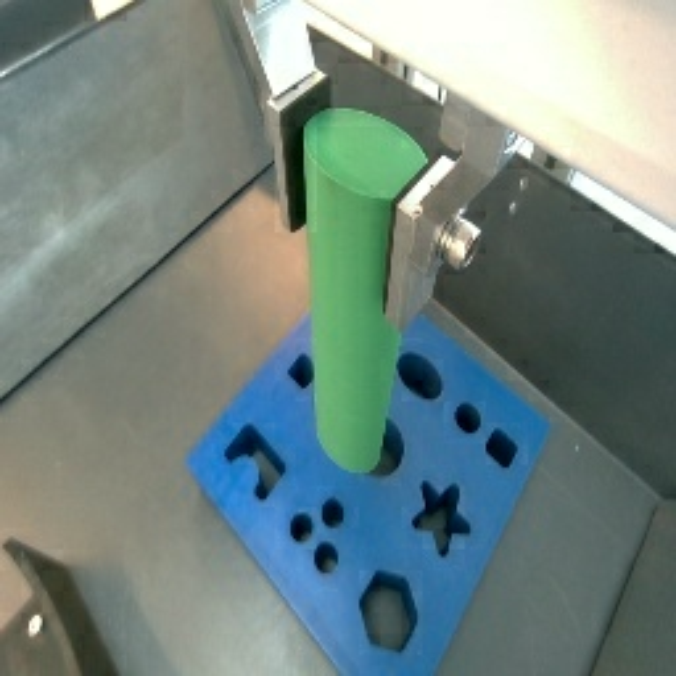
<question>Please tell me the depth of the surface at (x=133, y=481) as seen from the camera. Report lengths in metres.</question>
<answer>approx. 0.399 m</answer>
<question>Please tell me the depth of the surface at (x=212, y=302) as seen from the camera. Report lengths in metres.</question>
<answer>approx. 0.488 m</answer>
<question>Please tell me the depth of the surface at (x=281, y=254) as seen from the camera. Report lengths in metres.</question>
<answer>approx. 0.516 m</answer>
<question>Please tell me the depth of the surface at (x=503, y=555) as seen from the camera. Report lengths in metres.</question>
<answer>approx. 0.360 m</answer>
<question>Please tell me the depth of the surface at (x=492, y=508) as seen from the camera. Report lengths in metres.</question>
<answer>approx. 0.329 m</answer>
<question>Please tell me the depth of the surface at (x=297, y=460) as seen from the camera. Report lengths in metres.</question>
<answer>approx. 0.351 m</answer>
